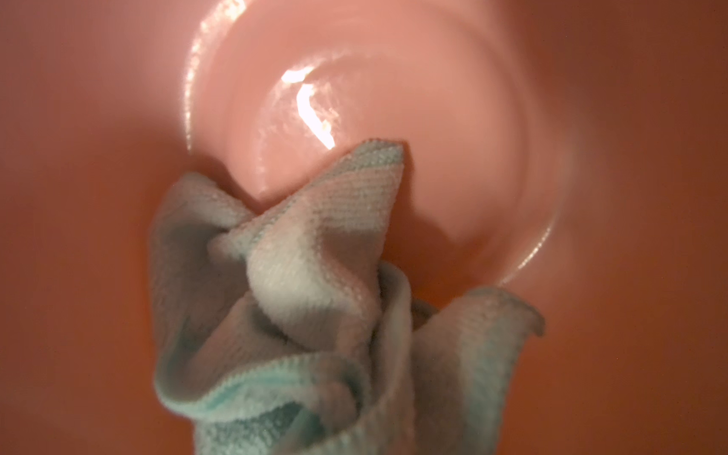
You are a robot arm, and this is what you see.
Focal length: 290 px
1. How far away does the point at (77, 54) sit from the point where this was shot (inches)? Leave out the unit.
2.7
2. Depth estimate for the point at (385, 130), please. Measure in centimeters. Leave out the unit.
9.6
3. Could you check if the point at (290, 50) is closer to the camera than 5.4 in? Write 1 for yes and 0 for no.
1
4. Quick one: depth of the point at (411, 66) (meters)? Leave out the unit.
0.089
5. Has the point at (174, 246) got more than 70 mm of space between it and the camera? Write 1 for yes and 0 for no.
1
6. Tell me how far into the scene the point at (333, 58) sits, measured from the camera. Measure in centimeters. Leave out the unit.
8.7
